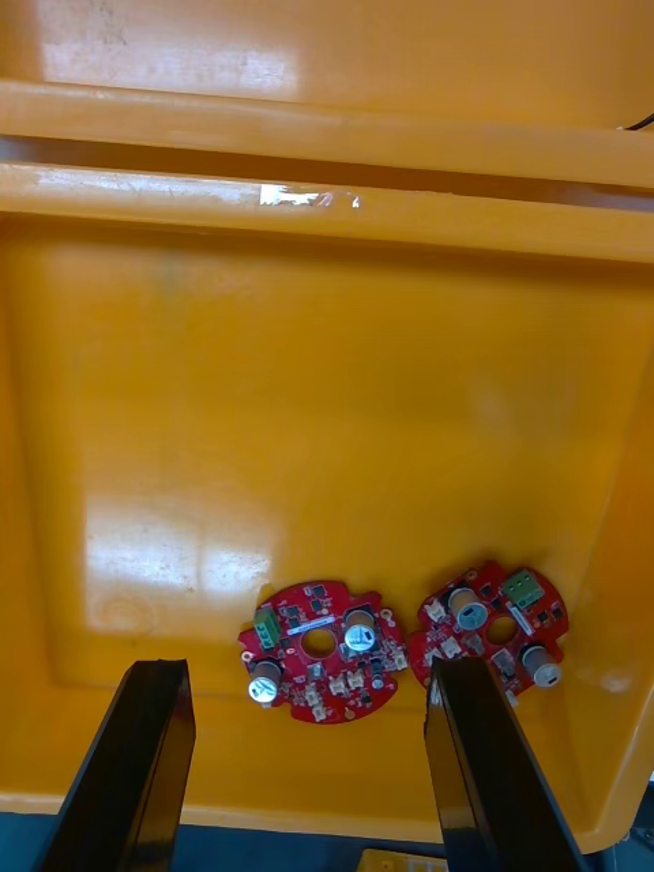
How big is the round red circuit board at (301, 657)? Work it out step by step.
Real size: about 8.9 cm
Edges: (248, 671), (399, 633)
Apparent size = sqrt((399 - 248)^2 + (671 - 633)^2) = 156 px
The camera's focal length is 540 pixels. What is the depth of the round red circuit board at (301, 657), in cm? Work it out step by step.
Distance from the camera = focal length * real size / apparent size = 540 * 8.9 / 156 = 30.8 cm
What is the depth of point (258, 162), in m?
0.17
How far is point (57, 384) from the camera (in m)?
0.26
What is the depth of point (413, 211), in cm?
16.7
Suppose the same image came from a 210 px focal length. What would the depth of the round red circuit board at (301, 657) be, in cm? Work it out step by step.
Distance from the camera = focal length * real size / apparent size = 210 * 8.9 / 156 = 12.0 cm
